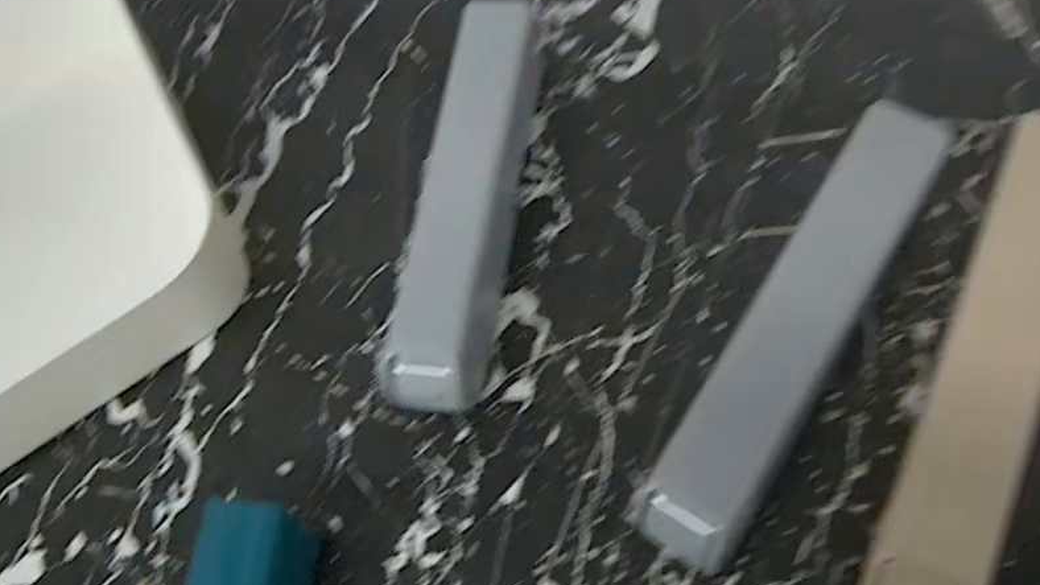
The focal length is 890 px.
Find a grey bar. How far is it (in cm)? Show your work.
Pixel: (725, 452)
Endpoints: (668, 554), (919, 114)
Size in the image = sqrt((919 - 668)**2 + (554 - 114)**2) = 507 px
True size ~ 14.5 cm
Depth = focal length * true size / size in the image = 890 * 14.5 / 507 = 25.5 cm
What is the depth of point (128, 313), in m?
0.303
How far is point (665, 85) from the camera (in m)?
0.342
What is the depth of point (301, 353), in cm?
32.8
